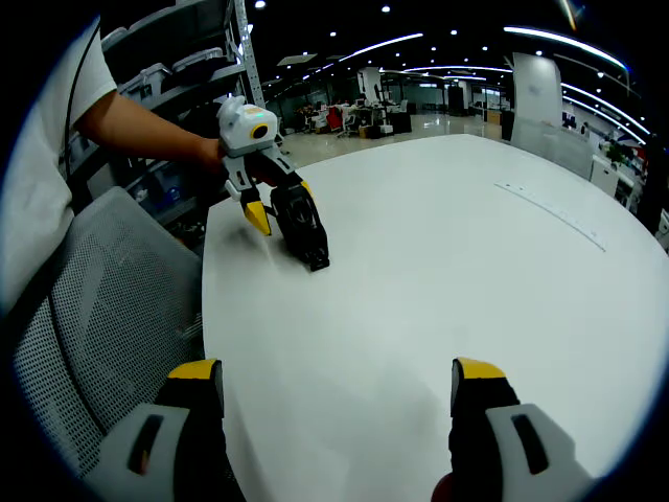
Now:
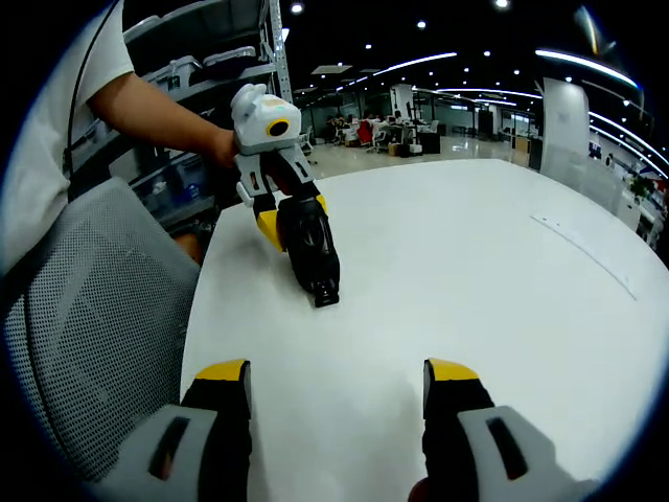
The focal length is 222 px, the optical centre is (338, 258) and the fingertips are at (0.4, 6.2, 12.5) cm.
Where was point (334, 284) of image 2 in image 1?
[323, 251]
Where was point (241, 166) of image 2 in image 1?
[229, 167]
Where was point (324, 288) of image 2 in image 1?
[316, 255]
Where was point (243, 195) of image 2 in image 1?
[231, 190]
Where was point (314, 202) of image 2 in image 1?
[300, 188]
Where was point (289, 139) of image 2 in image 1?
[268, 140]
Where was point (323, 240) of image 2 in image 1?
[311, 217]
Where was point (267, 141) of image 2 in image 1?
[251, 144]
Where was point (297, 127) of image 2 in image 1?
[274, 128]
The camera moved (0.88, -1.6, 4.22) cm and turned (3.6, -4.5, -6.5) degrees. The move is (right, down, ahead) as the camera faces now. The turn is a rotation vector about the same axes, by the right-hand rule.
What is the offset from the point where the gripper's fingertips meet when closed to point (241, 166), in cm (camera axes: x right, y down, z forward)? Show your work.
Same point in image 1: (229, 167)
Lens distortion: too large to triangulate
Estimated depth ~ 23.4 cm
Right of the camera ~ -11.7 cm
Down from the camera ~ -11.1 cm
From the fingertips = (right, down, depth) - fingertips = (-11.7, -11.1, 23.4) - (0.4, 6.2, 12.5) = (-12.1, -17.3, 10.9) cm
Would closing now pinch that exact spot? no
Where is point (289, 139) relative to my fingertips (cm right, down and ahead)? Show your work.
Same point in image 1: (268, 140)
Lens distortion: too large to triangulate
Estimated depth ~ 23.9 cm
Right of the camera ~ -6.1 cm
Down from the camera ~ -14.6 cm
From the fingertips = (right, down, depth) - fingertips = (-6.1, -14.6, 23.9) - (0.4, 6.2, 12.5) = (-6.5, -20.8, 11.4) cm
Would closing now pinch that exact spot? no
